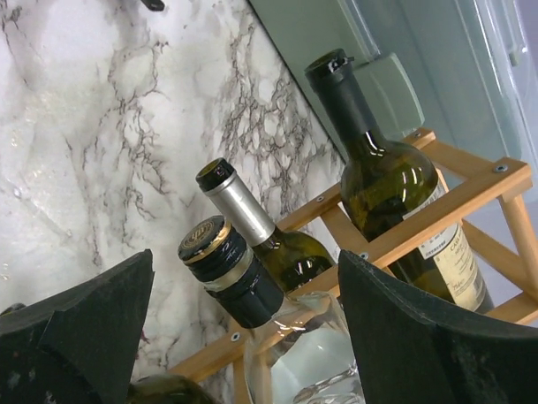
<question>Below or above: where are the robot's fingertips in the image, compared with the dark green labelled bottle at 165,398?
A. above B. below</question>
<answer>A</answer>
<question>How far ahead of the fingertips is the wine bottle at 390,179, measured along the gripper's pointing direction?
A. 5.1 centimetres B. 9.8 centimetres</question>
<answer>B</answer>
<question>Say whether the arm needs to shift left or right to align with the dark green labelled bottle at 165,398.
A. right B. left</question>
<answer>B</answer>
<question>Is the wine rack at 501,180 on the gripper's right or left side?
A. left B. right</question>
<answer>B</answer>
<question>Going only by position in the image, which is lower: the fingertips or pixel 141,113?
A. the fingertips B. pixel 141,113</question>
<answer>A</answer>
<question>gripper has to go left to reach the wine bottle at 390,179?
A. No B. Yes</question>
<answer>A</answer>
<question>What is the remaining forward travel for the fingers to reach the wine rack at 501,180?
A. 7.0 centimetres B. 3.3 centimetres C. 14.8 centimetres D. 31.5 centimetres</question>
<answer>A</answer>
